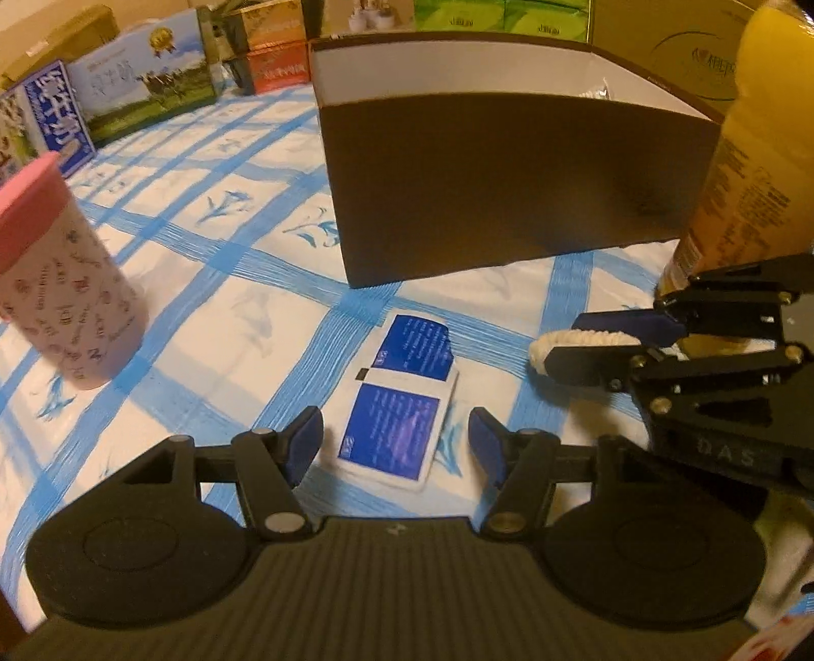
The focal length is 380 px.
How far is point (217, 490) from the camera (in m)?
0.149
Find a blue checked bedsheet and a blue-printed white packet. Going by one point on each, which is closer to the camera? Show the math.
Blue checked bedsheet: pixel (213, 210), depth ≈ 30.4 cm
Blue-printed white packet: pixel (394, 421), depth ≈ 17.2 cm
Compare the depths: 17.2 < 30.4
Closer: blue-printed white packet
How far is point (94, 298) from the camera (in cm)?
17.4
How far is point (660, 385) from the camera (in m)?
0.105
